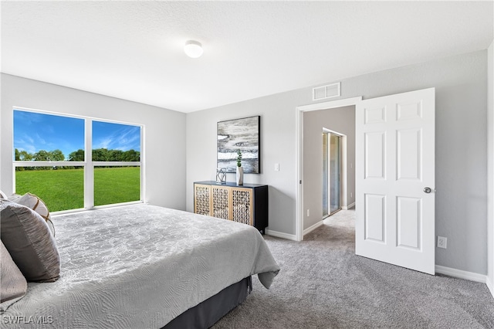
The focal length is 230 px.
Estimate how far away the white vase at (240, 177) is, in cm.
399.7
